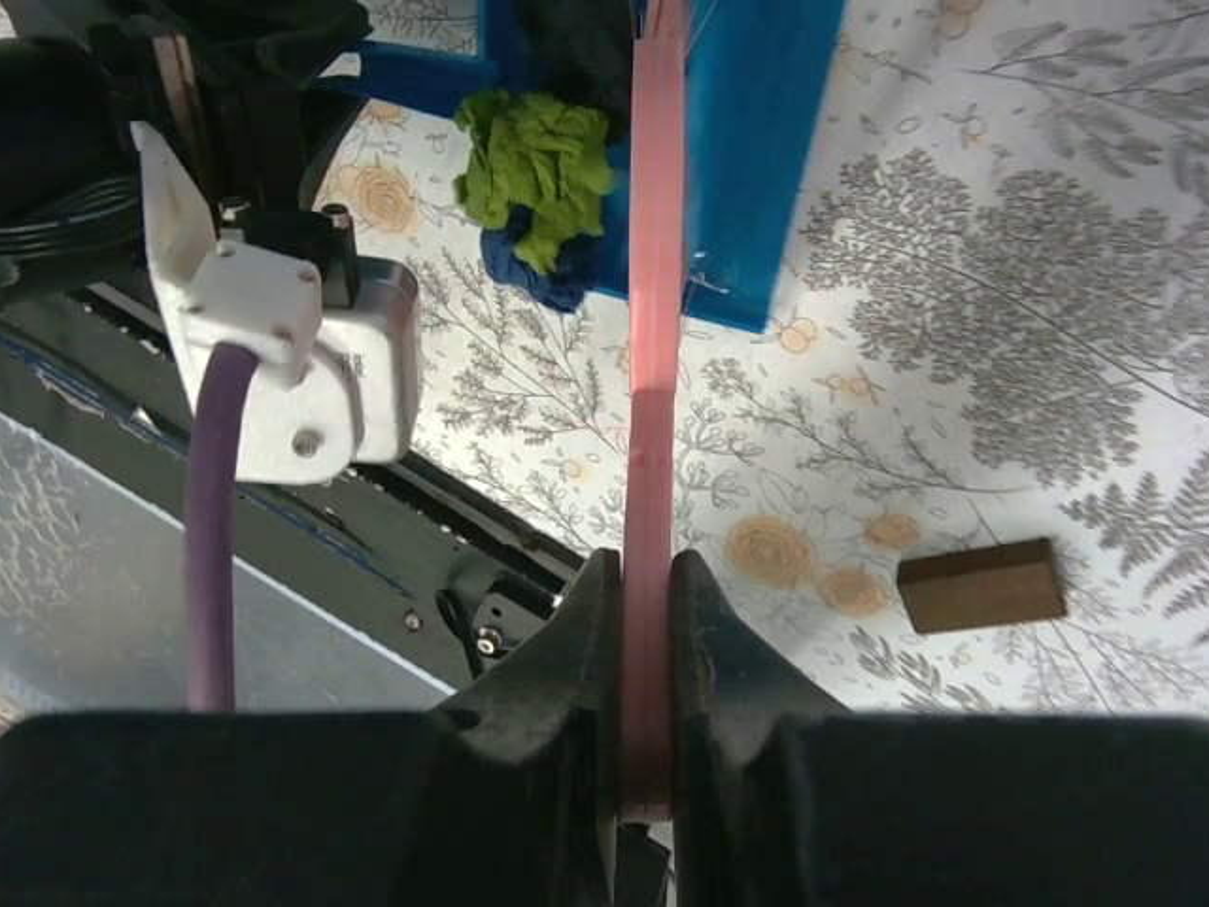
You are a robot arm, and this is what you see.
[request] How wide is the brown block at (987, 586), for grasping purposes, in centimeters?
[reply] ~3.1 cm
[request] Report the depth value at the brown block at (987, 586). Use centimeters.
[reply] ~32.1 cm
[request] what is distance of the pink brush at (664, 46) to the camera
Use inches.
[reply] ~5.2 in
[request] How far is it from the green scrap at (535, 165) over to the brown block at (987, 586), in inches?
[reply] ~9.1 in
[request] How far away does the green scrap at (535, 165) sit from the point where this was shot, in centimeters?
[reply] ~25.6 cm
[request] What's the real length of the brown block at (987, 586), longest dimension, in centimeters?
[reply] ~5.8 cm
